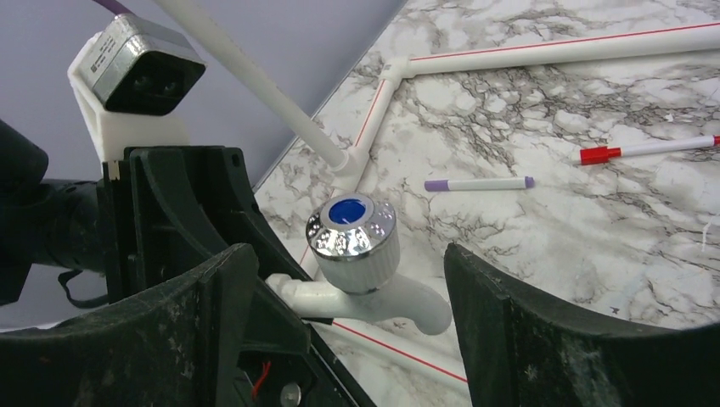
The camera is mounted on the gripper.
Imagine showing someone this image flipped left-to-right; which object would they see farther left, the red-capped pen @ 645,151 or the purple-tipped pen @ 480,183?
the red-capped pen
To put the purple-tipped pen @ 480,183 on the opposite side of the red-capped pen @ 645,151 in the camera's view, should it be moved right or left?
right
